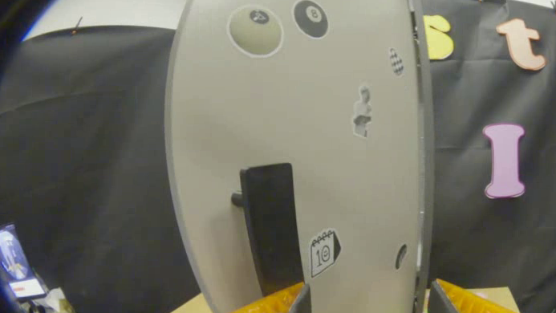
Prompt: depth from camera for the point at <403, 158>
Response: 344 millimetres

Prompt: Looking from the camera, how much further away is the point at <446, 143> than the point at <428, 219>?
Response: 422 millimetres

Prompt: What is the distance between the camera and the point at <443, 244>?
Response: 804 millimetres

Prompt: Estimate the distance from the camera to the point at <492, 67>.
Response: 692 millimetres

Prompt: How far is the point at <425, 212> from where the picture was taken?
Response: 378 millimetres

